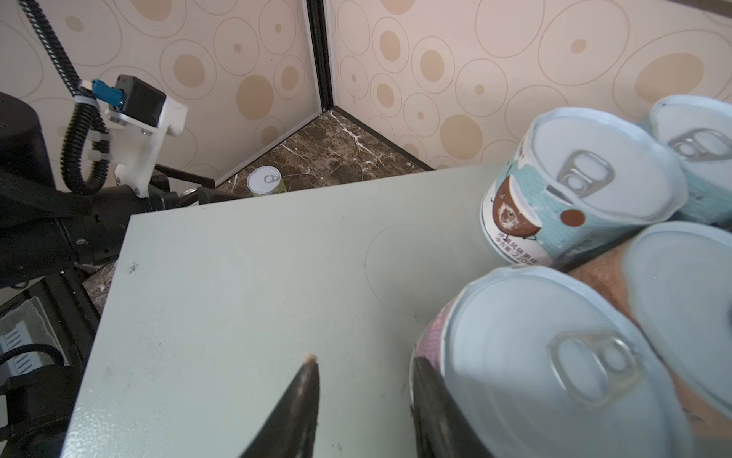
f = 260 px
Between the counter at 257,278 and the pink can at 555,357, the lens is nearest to the pink can.
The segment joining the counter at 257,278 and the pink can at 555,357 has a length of fifteen centimetres.
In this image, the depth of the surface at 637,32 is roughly thirty-three centimetres.
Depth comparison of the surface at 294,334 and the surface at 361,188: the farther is the surface at 361,188.
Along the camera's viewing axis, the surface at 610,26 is thirty-four centimetres out.
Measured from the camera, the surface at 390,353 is fourteen centimetres away.
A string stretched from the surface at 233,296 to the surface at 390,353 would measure ten centimetres.
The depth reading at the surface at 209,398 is thirteen centimetres.
